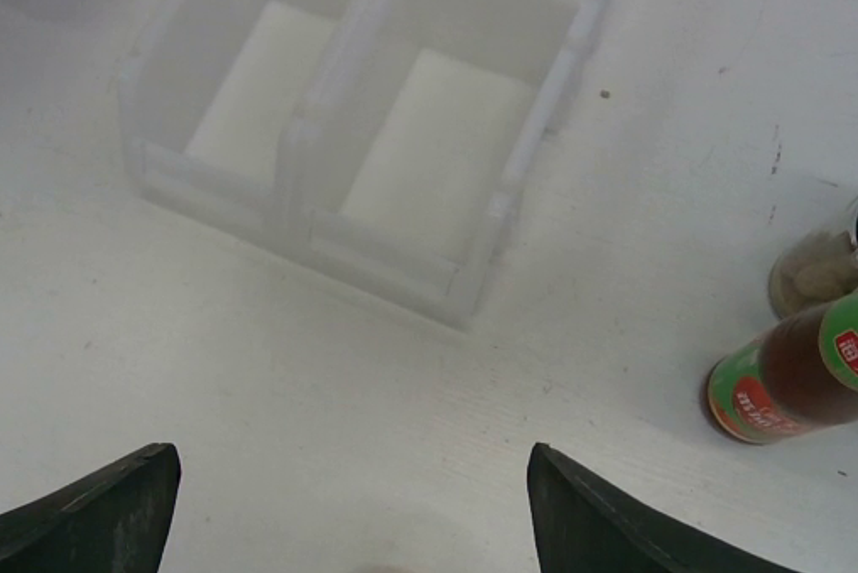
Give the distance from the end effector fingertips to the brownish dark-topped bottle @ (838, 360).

about 20.6 centimetres

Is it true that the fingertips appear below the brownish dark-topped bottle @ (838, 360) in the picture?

yes

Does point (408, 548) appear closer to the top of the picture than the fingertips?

no

